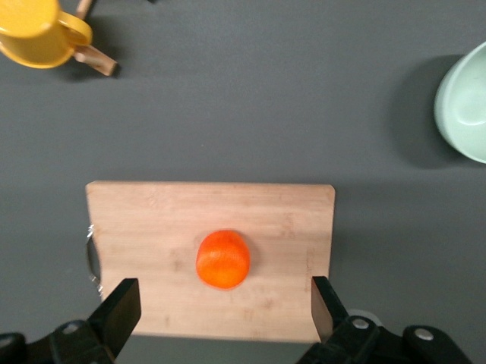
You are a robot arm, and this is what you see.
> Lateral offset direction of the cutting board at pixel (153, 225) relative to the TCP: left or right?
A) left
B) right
A
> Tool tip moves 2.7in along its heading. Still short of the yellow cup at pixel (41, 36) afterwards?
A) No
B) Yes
B
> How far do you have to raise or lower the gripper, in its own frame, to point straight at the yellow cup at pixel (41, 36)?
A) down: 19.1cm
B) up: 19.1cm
B
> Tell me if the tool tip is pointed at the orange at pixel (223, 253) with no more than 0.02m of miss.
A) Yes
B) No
B
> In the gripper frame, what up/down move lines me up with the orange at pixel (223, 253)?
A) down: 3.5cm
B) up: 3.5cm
A
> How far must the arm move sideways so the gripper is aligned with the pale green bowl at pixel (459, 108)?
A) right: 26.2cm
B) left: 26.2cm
A
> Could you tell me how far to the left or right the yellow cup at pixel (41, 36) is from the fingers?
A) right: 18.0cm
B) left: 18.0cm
B
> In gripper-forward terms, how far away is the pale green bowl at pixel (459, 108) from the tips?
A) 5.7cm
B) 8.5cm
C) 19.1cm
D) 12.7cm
C
